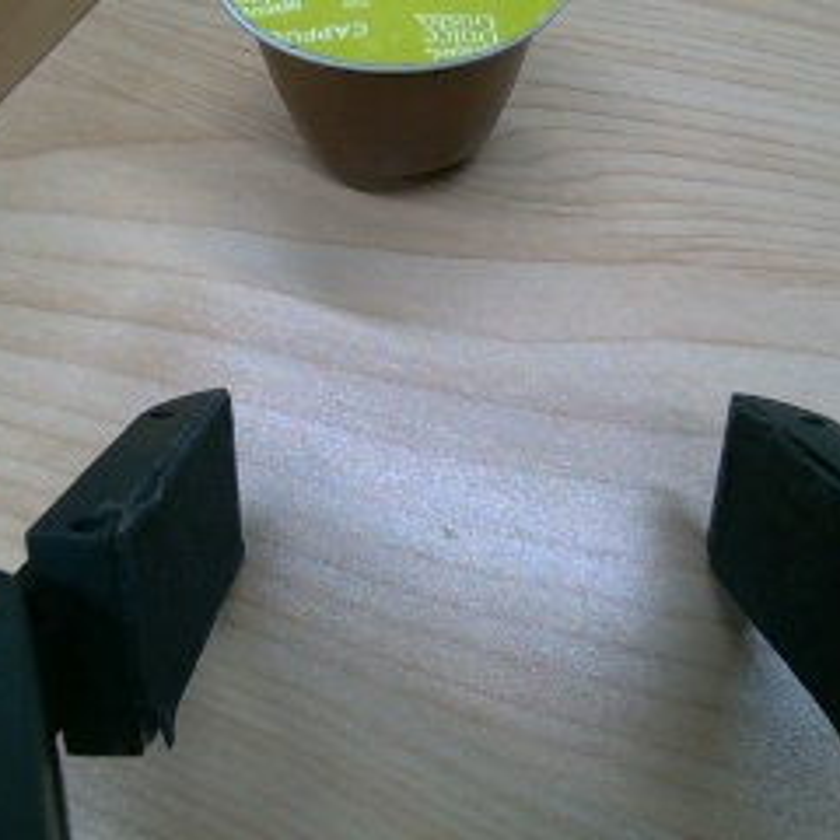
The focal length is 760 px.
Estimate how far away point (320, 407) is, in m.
0.12
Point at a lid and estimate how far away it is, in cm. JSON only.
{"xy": [386, 36], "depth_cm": 10.2}
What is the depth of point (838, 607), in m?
0.07
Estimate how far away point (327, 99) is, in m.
0.11
